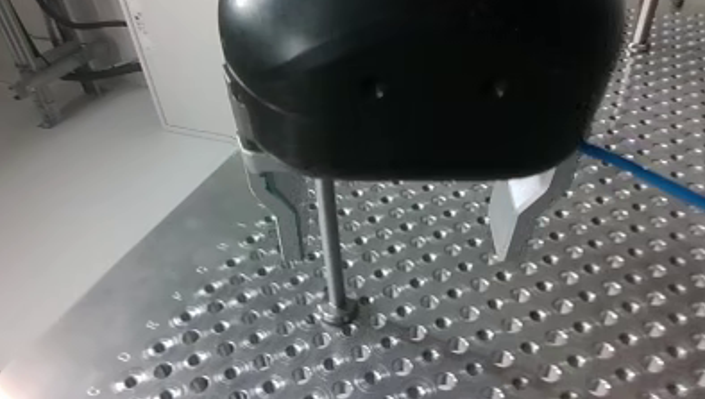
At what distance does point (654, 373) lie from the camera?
9.08 inches

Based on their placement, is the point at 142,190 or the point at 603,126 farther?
the point at 142,190

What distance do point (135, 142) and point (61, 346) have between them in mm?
1569

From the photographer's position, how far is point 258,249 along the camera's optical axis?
30.7cm

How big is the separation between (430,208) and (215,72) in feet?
4.337

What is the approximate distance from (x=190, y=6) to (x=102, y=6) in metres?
0.576

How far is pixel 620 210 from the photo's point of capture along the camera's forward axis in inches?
12.39

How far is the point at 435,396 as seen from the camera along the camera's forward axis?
9.02 inches

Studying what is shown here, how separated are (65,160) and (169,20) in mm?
553

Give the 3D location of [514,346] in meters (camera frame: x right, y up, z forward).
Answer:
(0.074, -0.067, 0.246)

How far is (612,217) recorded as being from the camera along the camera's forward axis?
12.19 inches

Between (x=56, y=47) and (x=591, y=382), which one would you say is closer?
(x=591, y=382)

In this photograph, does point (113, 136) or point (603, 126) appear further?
point (113, 136)

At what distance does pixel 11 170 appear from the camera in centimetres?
163.8

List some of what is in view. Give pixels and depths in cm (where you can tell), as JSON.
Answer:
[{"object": "blue cable", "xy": [654, 179]}, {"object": "post", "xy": [333, 256], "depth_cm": 24.1}]

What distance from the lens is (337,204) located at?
335 millimetres

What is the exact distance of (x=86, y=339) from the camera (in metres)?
0.265

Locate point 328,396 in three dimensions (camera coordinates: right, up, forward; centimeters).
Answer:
(-1.0, -8.5, 23.2)
